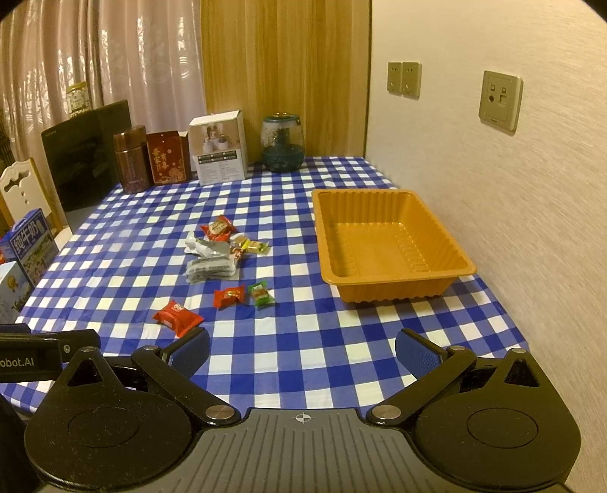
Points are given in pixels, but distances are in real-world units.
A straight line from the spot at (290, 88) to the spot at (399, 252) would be 60 cm long.
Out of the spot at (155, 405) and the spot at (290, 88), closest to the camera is the spot at (155, 405).
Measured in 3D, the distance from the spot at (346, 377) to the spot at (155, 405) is 27 cm.
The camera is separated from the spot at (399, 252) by 48 cm.
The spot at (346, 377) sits 29 cm from the camera.
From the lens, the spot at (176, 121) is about 146 cm away.
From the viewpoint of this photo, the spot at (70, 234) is 100 cm away.
